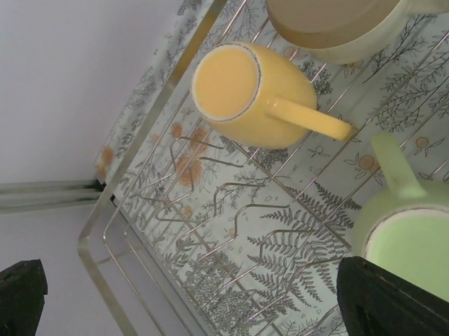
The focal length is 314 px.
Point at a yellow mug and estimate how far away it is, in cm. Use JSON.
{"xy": [251, 90], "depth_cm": 20.4}
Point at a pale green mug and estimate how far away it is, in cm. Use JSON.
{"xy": [432, 235], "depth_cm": 14.7}
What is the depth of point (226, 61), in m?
0.215
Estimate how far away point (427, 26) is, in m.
0.251
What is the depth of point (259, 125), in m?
0.221
